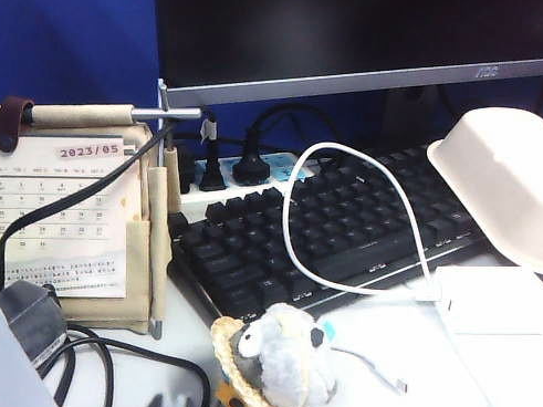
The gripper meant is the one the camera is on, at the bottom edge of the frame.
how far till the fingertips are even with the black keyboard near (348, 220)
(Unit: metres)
0.301 metres
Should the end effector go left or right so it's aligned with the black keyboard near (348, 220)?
Right
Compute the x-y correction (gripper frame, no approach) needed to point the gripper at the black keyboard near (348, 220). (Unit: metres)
Right: 0.114 metres, down: 0.140 metres
